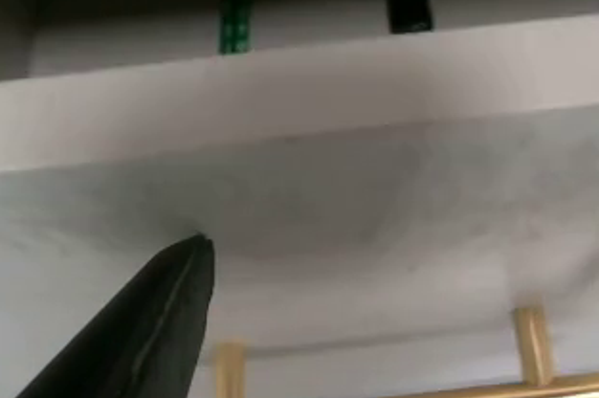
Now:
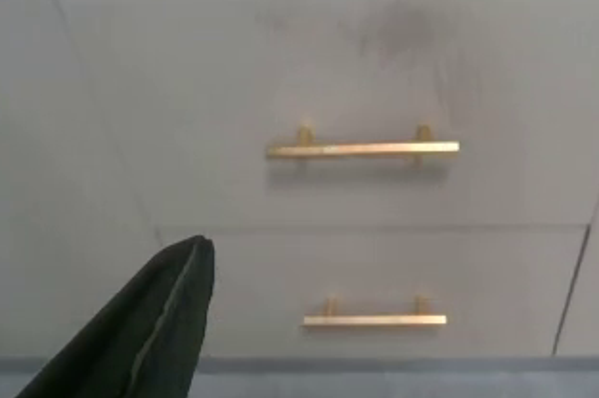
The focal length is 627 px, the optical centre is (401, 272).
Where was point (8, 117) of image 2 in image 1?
out of view
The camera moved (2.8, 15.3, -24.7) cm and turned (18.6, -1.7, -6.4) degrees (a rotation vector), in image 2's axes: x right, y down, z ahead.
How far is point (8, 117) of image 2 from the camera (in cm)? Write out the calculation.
Same point in image 1: out of view, so can't triangulate
Depth ~ 53.4 cm
